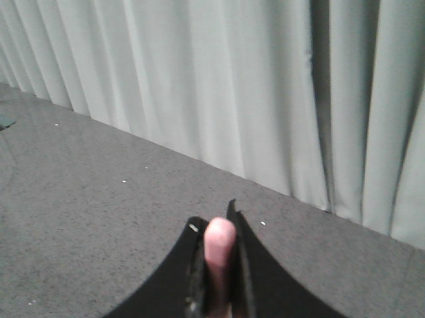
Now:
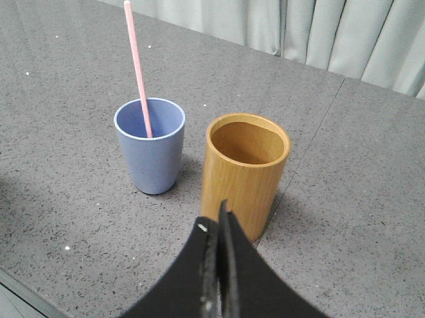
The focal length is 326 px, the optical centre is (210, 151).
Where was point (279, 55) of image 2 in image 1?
[329, 212]
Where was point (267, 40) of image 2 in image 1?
[315, 195]
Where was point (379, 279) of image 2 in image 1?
out of view
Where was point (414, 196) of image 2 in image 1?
out of view
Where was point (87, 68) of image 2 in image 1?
[123, 238]
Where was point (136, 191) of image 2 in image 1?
out of view
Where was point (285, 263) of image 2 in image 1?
out of view
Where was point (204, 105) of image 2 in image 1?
hidden
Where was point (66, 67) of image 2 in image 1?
[103, 237]
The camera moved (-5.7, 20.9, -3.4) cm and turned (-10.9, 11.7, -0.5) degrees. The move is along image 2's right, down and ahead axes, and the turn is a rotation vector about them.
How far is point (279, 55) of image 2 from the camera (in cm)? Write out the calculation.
Match in image 1: (329, 212)
Lens distortion: small
Without the rotation = (329, 212) rotated by (10.9, -11.7, 0.5) degrees = (256, 148)
Shift in y = 148 - 55 = 93 px
Pixels from centre = 148 - 151 = -3 px
Depth = (focal length * move down - pixels from centre * move ahead) / shift = (326 * 20.9 - (-3) * (-3.4)) / 93 = (6813.4 - 10.2) / 93 = 6803.2 / 93 = 73.2 cm
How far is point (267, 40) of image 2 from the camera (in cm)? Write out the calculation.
Match in image 1: (315, 195)
Lens distortion: small
Without the rotation = (315, 195) rotated by (10.9, -11.7, 0.5) degrees = (244, 133)
Shift in y = 133 - 40 = 93 px
Pixels from centre = 133 - 151 = -18 px
Depth = (focal length * move down - pixels from centre * move ahead) / shift = (326 * 20.9 - (-18) * (-3.4)) / 93 = (6813.4 - 61.2) / 93 = 6752.2 / 93 = 72.6 cm
